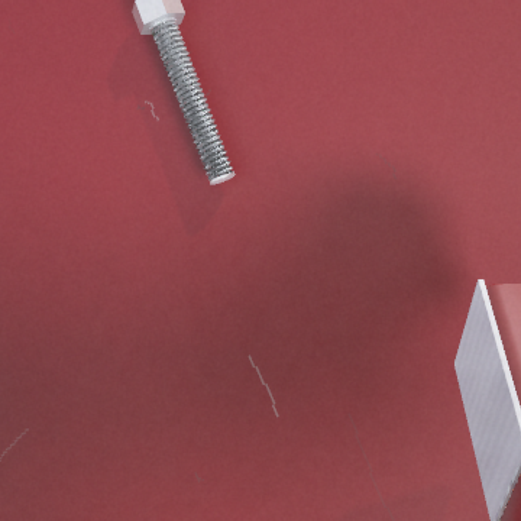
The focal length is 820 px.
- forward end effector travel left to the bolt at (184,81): 4.6 cm.
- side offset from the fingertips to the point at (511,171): Right: 5.4 cm.
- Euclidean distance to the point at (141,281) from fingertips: 3.7 cm.
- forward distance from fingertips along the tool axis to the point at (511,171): 3.0 cm.
